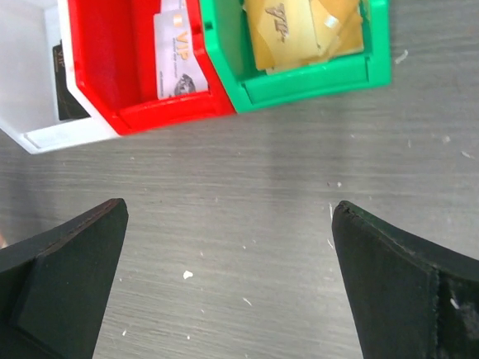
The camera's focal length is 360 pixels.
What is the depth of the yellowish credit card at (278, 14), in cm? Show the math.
Physical size ~ 5.4 cm
Endpoints: (247, 20), (310, 8)
Size in pixels = sqrt((310 - 247)**2 + (20 - 8)**2) = 64 px
Distance from the camera = focal length * physical size / size in pixels = 360 * 5.4 / 64 = 30.4 cm
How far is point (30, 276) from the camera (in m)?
0.08
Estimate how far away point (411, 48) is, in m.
0.28
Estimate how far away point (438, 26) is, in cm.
26.9
